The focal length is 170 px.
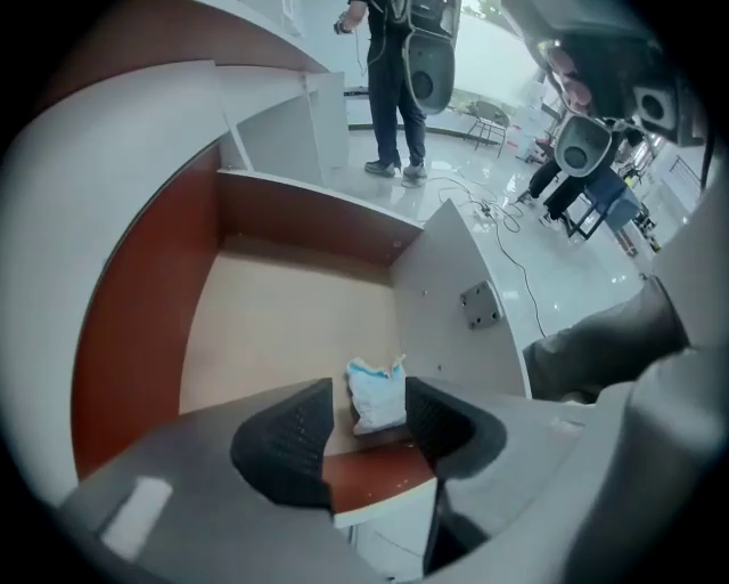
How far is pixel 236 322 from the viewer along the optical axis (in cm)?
16.3

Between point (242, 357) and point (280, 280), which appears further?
point (280, 280)

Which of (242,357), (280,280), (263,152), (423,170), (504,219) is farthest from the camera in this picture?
(423,170)

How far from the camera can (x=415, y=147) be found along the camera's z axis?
1.000m

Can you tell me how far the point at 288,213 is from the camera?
0.188 meters

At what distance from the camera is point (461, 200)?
1.056m

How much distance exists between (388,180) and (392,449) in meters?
1.435

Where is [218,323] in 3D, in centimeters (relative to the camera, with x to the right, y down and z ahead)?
(-16.1, 3.2, 15.2)

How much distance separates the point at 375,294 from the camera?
0.261 metres

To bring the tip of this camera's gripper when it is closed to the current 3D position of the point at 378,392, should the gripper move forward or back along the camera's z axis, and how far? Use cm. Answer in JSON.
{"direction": "forward", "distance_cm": 6.8}

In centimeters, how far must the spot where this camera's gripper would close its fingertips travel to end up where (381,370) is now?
10.0

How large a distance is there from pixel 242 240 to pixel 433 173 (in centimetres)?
156.7

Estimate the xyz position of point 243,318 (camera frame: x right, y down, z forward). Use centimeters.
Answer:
(-13.7, 2.8, 16.7)

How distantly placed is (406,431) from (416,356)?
10.5cm

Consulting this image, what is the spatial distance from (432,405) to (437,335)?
0.437 ft

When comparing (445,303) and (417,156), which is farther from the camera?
(417,156)

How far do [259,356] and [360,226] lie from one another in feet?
0.647

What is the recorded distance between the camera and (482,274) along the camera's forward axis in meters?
0.149

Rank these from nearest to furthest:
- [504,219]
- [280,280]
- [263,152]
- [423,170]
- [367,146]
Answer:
[280,280], [263,152], [504,219], [423,170], [367,146]

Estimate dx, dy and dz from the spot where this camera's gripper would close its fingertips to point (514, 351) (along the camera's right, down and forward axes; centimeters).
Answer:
(11.4, -0.6, 0.2)

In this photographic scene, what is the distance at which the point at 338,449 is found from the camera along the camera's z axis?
15.4 centimetres

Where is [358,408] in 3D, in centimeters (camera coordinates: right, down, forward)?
(-0.8, 12.1, 16.1)

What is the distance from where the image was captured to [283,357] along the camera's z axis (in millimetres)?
172

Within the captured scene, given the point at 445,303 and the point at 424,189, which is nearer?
the point at 445,303

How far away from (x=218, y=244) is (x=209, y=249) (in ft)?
0.072

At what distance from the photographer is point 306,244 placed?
23.4 centimetres

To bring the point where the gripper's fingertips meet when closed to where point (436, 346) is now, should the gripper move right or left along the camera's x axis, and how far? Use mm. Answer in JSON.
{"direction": "right", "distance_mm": 74}
